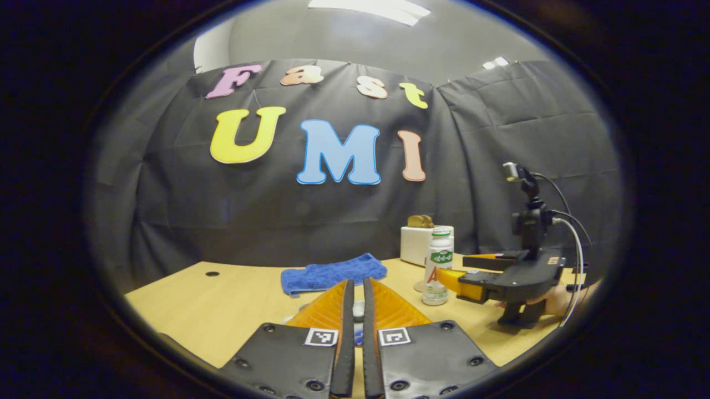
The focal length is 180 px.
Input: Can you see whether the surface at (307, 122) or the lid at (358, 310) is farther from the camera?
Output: I'd go with the surface at (307, 122).
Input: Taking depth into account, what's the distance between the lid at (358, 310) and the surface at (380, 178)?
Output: Around 28.4 in.
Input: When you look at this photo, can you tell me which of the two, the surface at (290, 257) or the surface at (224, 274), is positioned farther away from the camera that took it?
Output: I'd go with the surface at (290, 257).
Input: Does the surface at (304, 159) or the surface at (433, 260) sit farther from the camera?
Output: I'd go with the surface at (304, 159).
